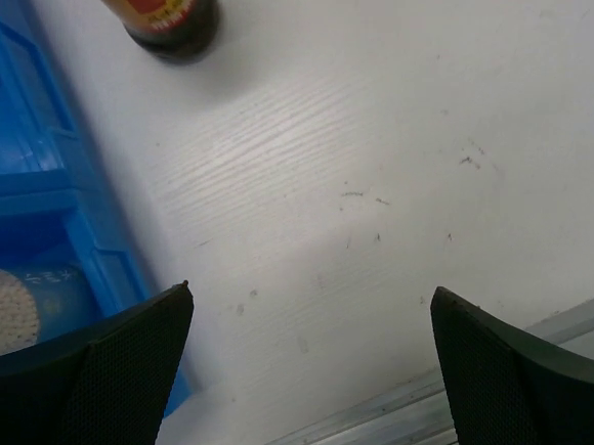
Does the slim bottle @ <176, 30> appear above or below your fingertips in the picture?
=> Above
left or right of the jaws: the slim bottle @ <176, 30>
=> Left
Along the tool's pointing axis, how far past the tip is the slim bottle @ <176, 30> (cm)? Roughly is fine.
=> ~19 cm
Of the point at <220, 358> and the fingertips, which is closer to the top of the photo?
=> The fingertips
